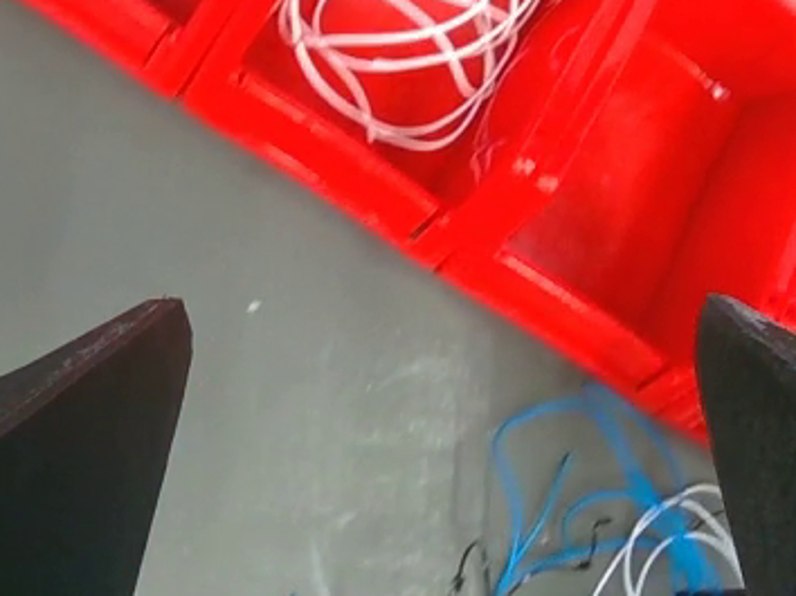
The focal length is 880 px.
**Question:** Compute the distance from the fingertips to the red tray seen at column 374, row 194. Give it in cm.
**Answer:** About 20cm straight-line.

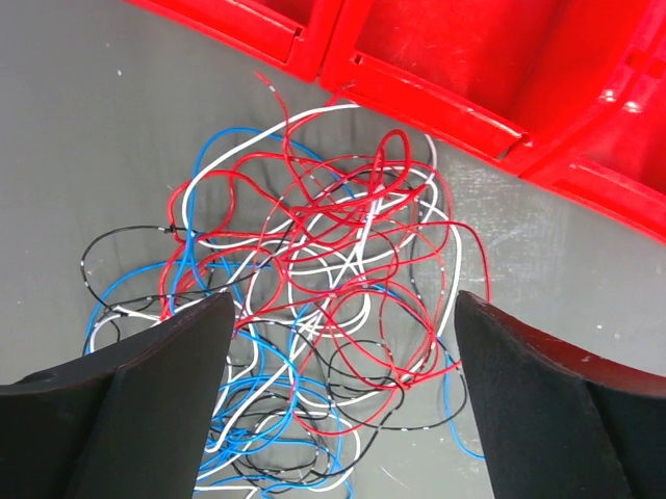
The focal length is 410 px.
**Question:** Compute the distance from the fingertips to the red tray seen at column 468, row 62. Give it in cm.
**Answer:** About 17cm straight-line.

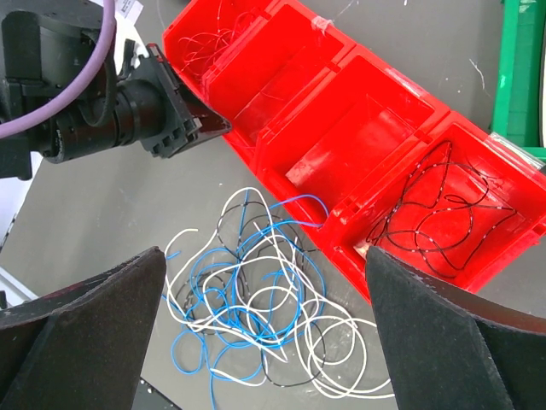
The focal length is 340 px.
**Question:** Compute the distance from the fingertips to the red tray seen at column 282, row 183. Give it in cm.
**Answer:** About 24cm straight-line.

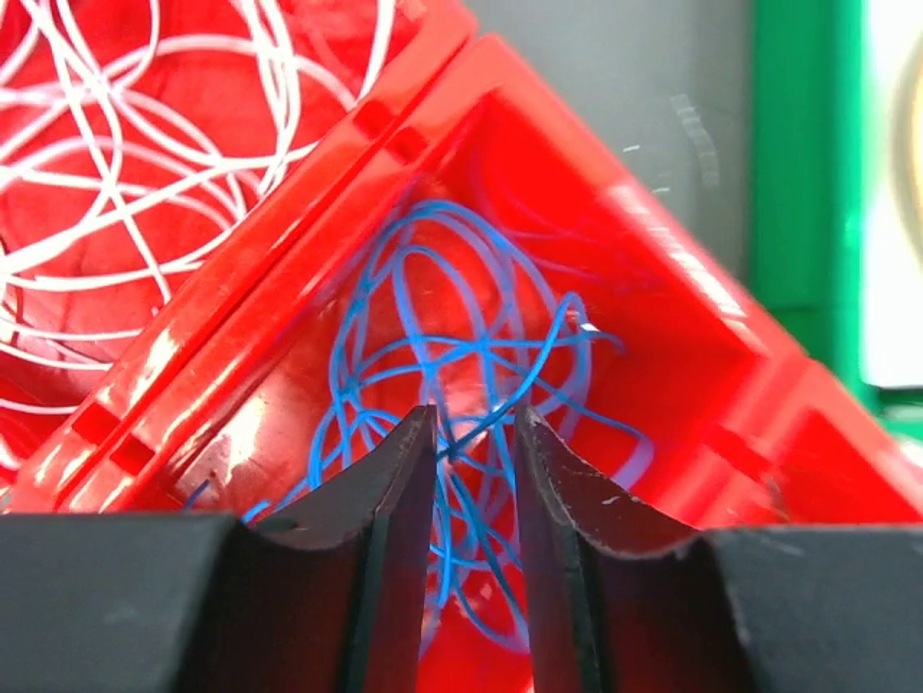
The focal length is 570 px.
**Question:** Compute the distance from the fingertips to the red bin seen at column 649, row 303. Give it in cm.
**Answer:** About 6cm straight-line.

